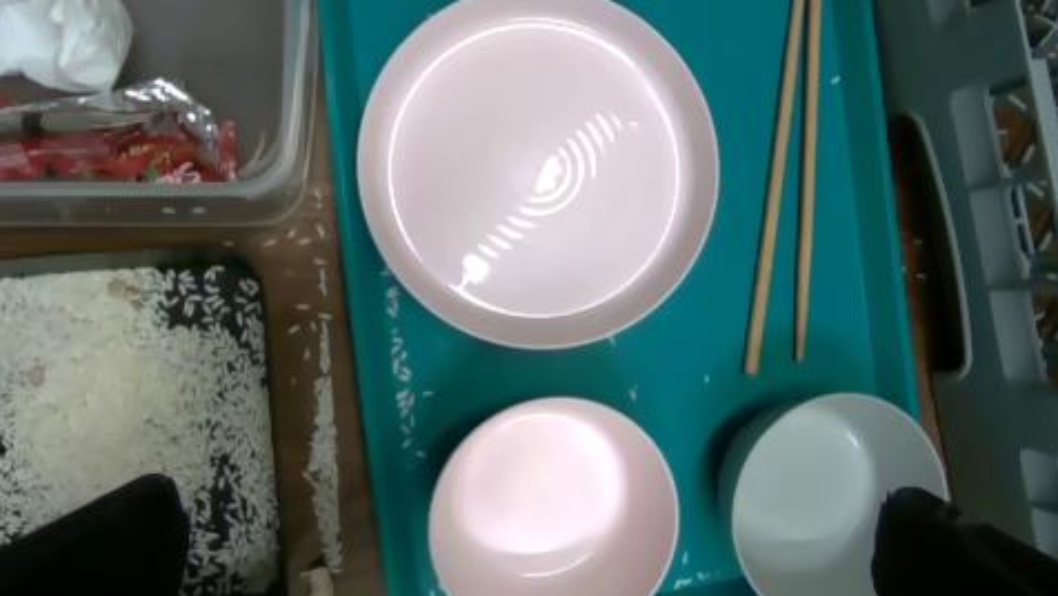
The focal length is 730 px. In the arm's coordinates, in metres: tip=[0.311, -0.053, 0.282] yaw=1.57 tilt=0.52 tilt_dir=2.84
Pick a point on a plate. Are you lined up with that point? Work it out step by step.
Plate: pixel (541, 167)
Where the gripper would land: (438, 344)
Offset right in the image ~ 0.053 m
Offset up in the image ~ 0.094 m
Image right, in the arm's axes = (cos(yaw), sin(yaw)) = (cos(1.57), sin(1.57)) = (0.001, 1.000)
Image up, in the arm's axes = (-sin(yaw), cos(yaw)) = (-1.000, 0.001)
Move = offset right * image right + offset up * image up = 0.053 * (0.001, 1.000) + 0.094 * (-1.000, 0.001) = (-0.094, 0.053) m
Target = tip + move = (0.311, -0.053) + (-0.094, 0.053) = (0.217, 0.000) m
Distance to move = sqrt((-0.094)**2 + 0.053**2) = 0.108 m
Lined up (within 0.02 m)? 0.108 >= 0.02, so no
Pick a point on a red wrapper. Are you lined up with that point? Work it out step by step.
Red wrapper: pixel (74, 138)
Where the gripper would land: (438, 344)
Offset right in the image ~ -0.165 m
Offset up in the image ~ 0.094 m
Image right, in the arm's axes = (cos(yaw), sin(yaw)) = (cos(1.57), sin(1.57)) = (0.001, 1.000)
Image up, in the arm's axes = (-sin(yaw), cos(yaw)) = (-1.000, 0.001)
Move = offset right * image right + offset up * image up = -0.165 * (0.001, 1.000) + 0.094 * (-1.000, 0.001) = (-0.094, -0.165) m
Target = tip + move = (0.311, -0.053) + (-0.094, -0.165) = (0.217, -0.218) m
Distance to move = sqrt((-0.094)**2 + (-0.165)**2) = 0.190 m
Lined up (within 0.02 m)? 0.190 >= 0.02, so no
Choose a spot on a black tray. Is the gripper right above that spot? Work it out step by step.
Black tray: pixel (43, 392)
Where the gripper would land: (438, 344)
Offset right in the image ~ -0.189 m
Offset up in the image ~ -0.023 m
Image right, in the arm's axes = (cos(yaw), sin(yaw)) = (cos(1.57), sin(1.57)) = (0.001, 1.000)
Image up, in the arm's axes = (-sin(yaw), cos(yaw)) = (-1.000, 0.001)
Move = offset right * image right + offset up * image up = -0.189 * (0.001, 1.000) + (-0.023) * (-1.000, 0.001) = (0.023, -0.189) m
Target = tip + move = (0.311, -0.053) + (0.023, -0.189) = (0.334, -0.242) m
Distance to move = sqrt(0.023**2 + (-0.189)**2) = 0.190 m
Lined up (within 0.02 m)? 0.190 >= 0.02, so no
